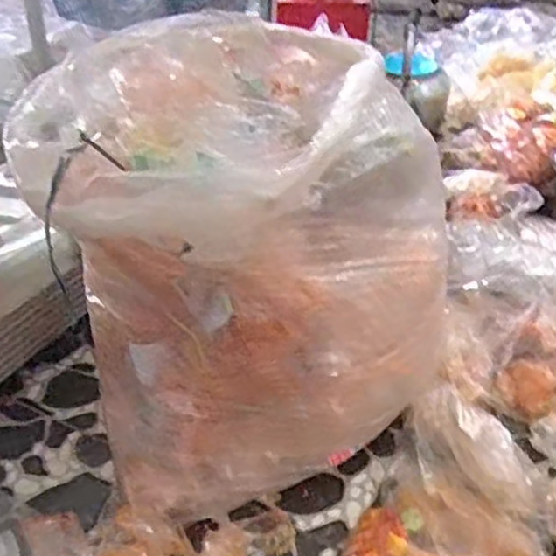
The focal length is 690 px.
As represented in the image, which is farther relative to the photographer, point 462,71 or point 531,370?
point 462,71

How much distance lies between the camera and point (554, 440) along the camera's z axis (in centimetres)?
89.0

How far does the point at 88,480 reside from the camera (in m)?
0.911

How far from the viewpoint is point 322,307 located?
0.700 m

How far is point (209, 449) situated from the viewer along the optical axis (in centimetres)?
82.0

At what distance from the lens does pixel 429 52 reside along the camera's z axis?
1812mm

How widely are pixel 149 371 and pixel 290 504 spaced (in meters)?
0.269

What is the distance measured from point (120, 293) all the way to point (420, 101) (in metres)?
1.124

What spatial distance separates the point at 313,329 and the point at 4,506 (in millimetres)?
471

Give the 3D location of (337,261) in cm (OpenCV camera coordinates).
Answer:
(5.9, -1.5, 69.0)

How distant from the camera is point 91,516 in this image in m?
0.891

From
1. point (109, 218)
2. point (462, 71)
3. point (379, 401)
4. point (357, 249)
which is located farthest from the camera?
point (462, 71)

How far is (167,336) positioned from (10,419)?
40.1 centimetres

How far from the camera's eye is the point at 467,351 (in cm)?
99.6

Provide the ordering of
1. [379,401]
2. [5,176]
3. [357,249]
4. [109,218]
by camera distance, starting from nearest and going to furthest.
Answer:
1. [109,218]
2. [357,249]
3. [379,401]
4. [5,176]

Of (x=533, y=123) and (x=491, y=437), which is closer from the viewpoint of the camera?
(x=491, y=437)

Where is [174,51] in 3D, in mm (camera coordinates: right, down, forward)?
(-102, -220, 687)

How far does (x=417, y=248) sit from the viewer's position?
28.42 inches

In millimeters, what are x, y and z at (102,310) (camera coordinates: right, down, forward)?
(-218, 41, 849)

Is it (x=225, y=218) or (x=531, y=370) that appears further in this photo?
(x=531, y=370)

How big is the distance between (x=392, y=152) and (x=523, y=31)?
121.6 cm

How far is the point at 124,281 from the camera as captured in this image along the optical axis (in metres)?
0.762

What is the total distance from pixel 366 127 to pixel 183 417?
0.388 metres
